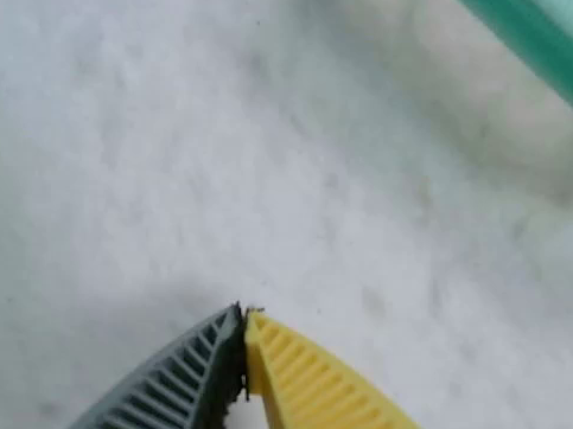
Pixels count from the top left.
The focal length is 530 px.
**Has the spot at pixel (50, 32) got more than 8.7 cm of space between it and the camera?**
yep

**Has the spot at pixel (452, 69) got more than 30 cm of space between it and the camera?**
nope

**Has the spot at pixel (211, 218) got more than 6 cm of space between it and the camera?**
yep

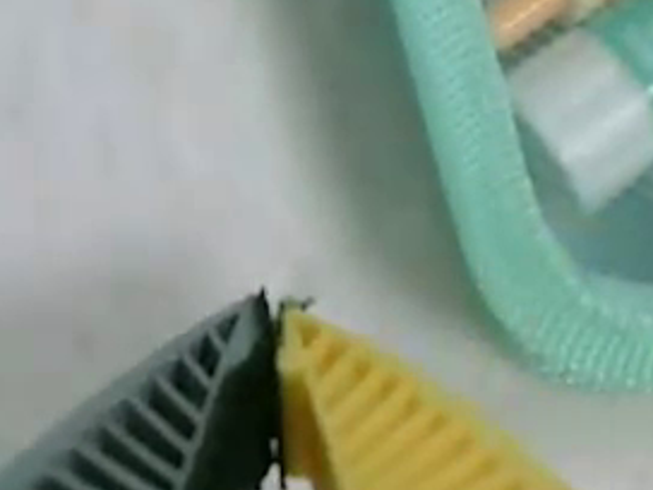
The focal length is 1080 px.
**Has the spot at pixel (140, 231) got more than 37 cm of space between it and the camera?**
nope

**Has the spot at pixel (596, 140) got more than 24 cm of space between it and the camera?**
nope

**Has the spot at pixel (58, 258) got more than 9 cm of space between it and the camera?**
yep

